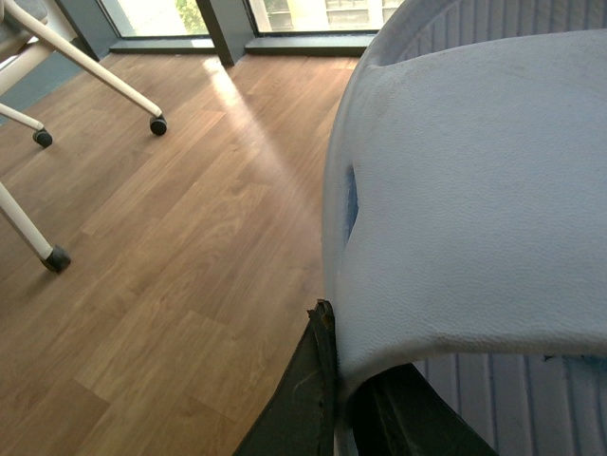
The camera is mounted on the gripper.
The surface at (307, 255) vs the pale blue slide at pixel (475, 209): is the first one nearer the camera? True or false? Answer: false
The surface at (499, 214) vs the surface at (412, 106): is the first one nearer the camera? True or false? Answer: true
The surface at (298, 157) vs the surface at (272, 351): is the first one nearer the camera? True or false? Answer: false
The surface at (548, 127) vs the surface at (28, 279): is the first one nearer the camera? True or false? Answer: true
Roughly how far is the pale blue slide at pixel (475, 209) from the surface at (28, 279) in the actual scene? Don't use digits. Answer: one hundred six centimetres
